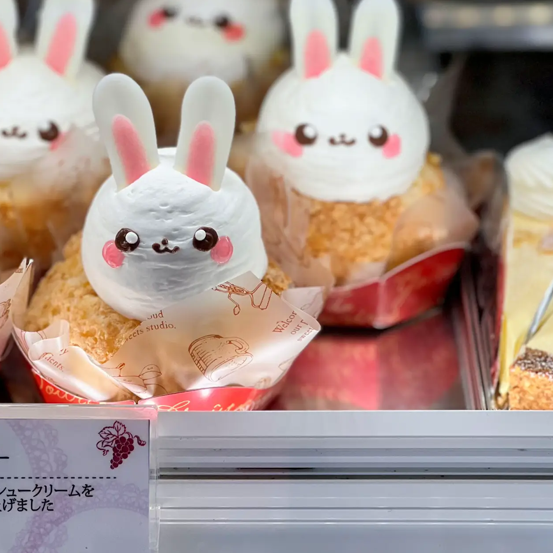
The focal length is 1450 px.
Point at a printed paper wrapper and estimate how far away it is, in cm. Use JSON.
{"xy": [187, 352], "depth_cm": 44.1}
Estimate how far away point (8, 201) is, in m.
0.55
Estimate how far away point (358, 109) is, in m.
0.53
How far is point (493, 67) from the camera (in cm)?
65.5
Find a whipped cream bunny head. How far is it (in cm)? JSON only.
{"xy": [168, 203], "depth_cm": 45.3}
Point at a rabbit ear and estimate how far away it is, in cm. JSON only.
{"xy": [125, 128], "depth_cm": 44.5}
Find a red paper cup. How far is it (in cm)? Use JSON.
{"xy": [173, 399], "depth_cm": 45.0}
